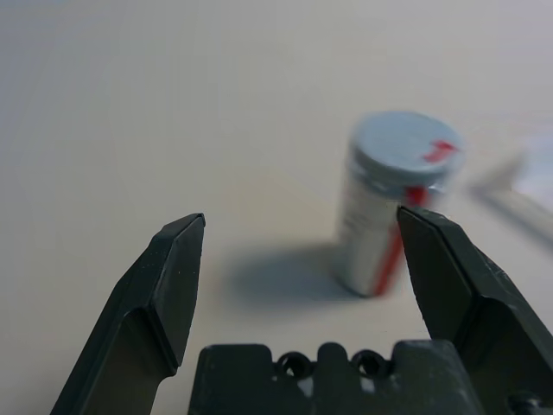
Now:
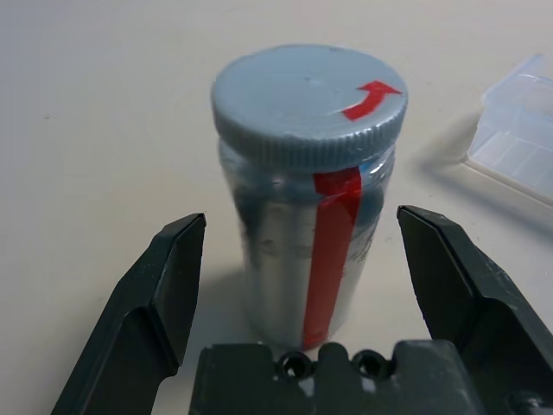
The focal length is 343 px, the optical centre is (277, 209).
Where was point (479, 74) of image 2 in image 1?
[541, 115]
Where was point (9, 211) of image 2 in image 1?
[173, 181]
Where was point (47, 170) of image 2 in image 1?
[195, 156]
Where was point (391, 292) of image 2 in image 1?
hidden
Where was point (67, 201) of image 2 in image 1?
[211, 180]
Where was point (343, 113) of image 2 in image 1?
[428, 157]
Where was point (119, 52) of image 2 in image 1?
[237, 66]
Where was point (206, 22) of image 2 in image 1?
[305, 44]
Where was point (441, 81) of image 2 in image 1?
[505, 119]
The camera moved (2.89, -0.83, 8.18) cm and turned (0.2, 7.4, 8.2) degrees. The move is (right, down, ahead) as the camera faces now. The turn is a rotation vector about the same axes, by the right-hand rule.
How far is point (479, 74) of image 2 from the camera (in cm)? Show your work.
In image 1: (541, 115)
Lens distortion: small
With the camera's turn undone = (541, 115) rotated by (-0.2, -7.4, -8.2) degrees = (462, 93)
Shift in y = 93 - 74 = 19 px
Pixels from centre = 93 - 209 = -116 px
Depth = (focal length · move down - pixels from centre · move ahead) / shift = (343 · (-0.83) - (-116) · 8.18) / 19 = (-284.69 - (-948.88)) / 19 = 664.19 / 19 = 35.0 cm
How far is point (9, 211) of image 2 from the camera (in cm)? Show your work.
In image 1: (173, 181)
Lens distortion: small
With the camera's turn undone = (173, 181) rotated by (-0.2, -7.4, -8.2) degrees = (119, 200)
Shift in x = 119 - 9 = 110 px
Pixels from centre = 119 - 277 = -158 px
Depth = (focal length · move right - pixels from centre · move ahead) / shift = (343 · 2.89 - (-158) · 8.18) / 110 = (991.27 - (-1292.44)) / 110 = 2283.71 / 110 = 20.8 cm
